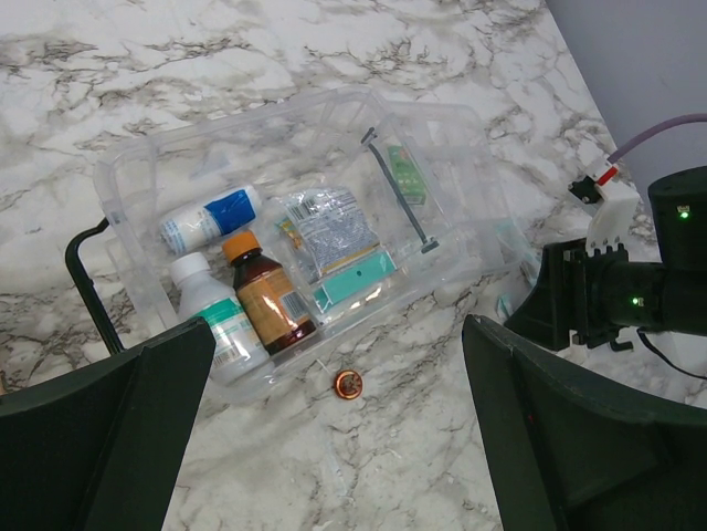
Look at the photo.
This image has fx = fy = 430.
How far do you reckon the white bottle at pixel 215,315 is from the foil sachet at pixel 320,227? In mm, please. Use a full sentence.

Going straight from the white bottle at pixel 215,315 to the foil sachet at pixel 320,227 covers 114 mm.

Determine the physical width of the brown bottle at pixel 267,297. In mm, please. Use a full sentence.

The brown bottle at pixel 267,297 is roughly 41 mm across.

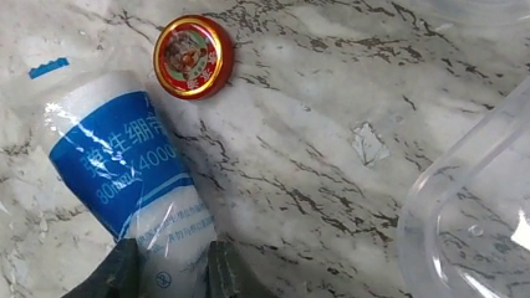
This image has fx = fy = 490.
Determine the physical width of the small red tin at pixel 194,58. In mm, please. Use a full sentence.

The small red tin at pixel 194,58 is roughly 26 mm across.

